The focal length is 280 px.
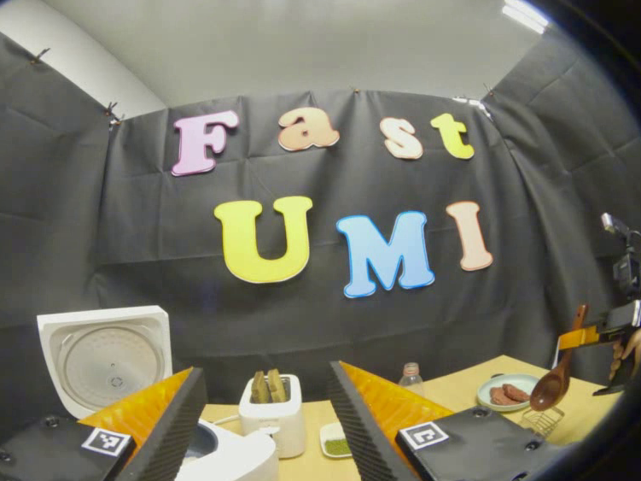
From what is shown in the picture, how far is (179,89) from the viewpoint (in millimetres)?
2190

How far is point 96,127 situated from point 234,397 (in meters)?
1.513

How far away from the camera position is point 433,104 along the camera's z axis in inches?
43.65

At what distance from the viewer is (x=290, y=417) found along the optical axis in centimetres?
42.1

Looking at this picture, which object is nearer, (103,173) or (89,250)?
(89,250)

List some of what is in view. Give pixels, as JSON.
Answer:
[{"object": "small wire chopstick holder", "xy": [541, 421]}, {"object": "rice cooker", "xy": [224, 477]}]

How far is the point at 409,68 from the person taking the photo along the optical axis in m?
2.037

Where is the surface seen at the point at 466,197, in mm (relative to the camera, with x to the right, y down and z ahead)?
(603, -195, 987)

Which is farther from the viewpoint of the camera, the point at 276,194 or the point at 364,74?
the point at 364,74

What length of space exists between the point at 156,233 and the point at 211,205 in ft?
0.826

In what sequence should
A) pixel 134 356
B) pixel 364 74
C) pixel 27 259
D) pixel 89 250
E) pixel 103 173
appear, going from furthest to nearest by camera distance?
pixel 364 74 > pixel 103 173 > pixel 89 250 > pixel 27 259 > pixel 134 356

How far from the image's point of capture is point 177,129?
3.413 ft

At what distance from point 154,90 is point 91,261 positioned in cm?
246.8

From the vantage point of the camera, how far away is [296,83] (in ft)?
7.662

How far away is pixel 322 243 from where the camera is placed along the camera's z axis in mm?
944

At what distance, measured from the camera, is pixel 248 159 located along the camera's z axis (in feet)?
3.311

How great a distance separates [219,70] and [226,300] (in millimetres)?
2513

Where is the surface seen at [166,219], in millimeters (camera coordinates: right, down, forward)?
(-585, -99, 923)
